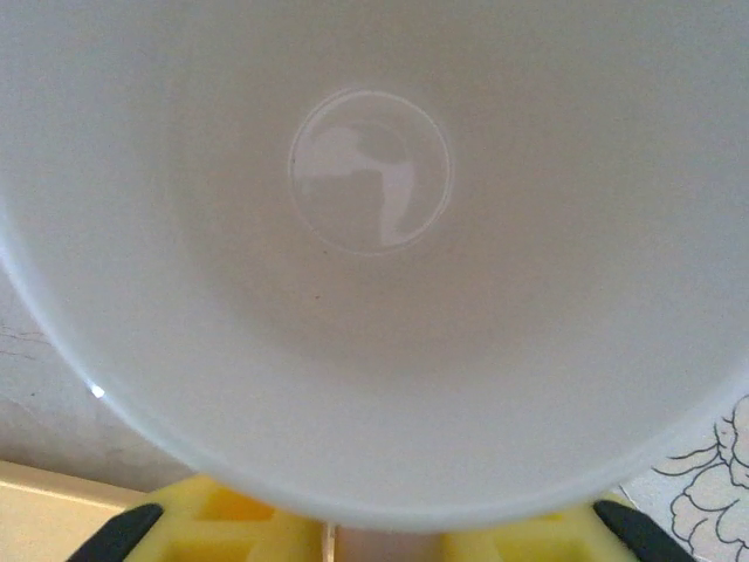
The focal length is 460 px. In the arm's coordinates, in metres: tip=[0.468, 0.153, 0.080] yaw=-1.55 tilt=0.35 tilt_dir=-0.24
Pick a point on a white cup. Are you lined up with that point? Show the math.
White cup: pixel (402, 262)
Spot straight below the gripper: (358, 368)
Gap right in the picture ≈ 0.013 m
Gap up in the picture ≈ 0.035 m
Picture right, in the arm's axes = (cos(yaw), sin(yaw)) = (cos(-1.55), sin(-1.55)) = (0.021, -1.000)
Picture up, in the arm's axes = (-sin(yaw), cos(yaw)) = (1.000, 0.021)
Move = gap right * picture right + gap up * picture up = 0.013 * (0.021, -1.000) + 0.035 * (1.000, 0.021) = (0.035, -0.012) m
Goal = tip + move = (0.468, 0.153) + (0.035, -0.012) = (0.503, 0.141) m
Length of the move = sqrt(0.035^2 + (-0.012)^2) = 0.037 m
Lined up (within 0.02 m)? 0.037 >= 0.02, so no
